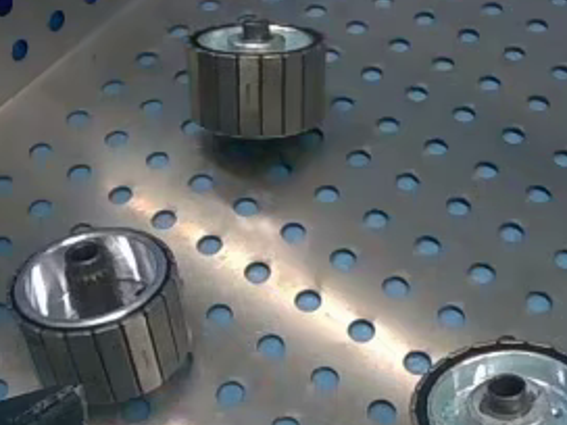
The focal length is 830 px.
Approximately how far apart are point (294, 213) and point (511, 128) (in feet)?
0.236

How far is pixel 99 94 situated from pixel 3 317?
0.083 meters

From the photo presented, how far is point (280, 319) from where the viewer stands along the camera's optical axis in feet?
0.690

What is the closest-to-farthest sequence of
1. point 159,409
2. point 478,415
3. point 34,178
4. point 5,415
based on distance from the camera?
1. point 5,415
2. point 478,415
3. point 159,409
4. point 34,178

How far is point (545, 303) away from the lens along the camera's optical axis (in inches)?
8.44

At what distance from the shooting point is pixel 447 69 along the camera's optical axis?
0.890ft

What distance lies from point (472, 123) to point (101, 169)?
0.362 feet

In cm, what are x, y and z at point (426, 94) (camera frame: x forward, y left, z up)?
(26.4, -4.4, 3.6)

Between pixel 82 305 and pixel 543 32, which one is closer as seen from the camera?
pixel 82 305

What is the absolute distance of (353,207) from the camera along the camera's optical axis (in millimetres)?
233

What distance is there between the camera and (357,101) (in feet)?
0.854

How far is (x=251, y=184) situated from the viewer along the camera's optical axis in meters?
0.240

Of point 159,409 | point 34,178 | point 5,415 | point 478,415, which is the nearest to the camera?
point 5,415

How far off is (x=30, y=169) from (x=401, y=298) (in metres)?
0.114

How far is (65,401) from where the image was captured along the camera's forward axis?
9.6 centimetres

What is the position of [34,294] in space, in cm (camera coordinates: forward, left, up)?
(18.2, 5.5, -1.8)

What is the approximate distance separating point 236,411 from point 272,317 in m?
0.028

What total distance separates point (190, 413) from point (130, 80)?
11.9 cm

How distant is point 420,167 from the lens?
0.795 feet

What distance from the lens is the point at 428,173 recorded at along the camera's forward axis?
0.241 meters

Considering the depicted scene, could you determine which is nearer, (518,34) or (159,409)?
(159,409)

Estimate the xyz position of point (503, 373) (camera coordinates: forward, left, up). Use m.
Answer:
(0.170, -0.046, -0.034)
